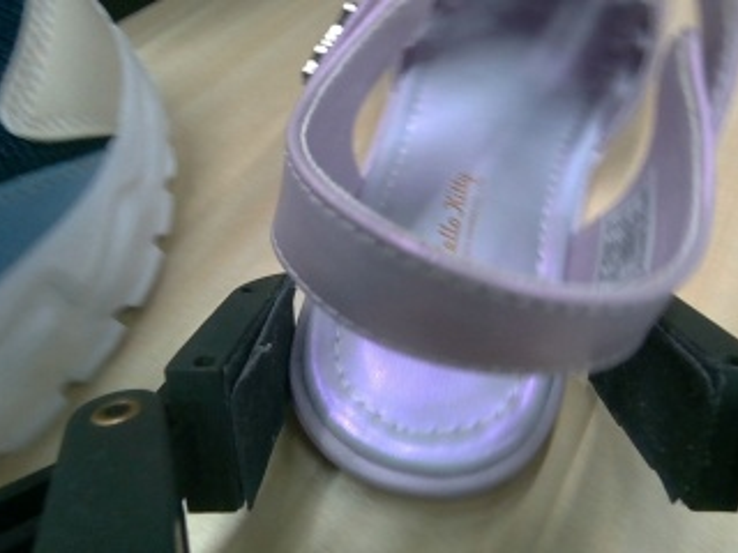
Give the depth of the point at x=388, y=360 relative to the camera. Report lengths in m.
0.091
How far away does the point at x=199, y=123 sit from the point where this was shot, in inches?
5.9
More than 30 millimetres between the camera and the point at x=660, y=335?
yes
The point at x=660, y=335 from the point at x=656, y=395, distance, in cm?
0.9
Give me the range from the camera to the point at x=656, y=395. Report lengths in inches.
2.9
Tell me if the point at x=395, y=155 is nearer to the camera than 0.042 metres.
no
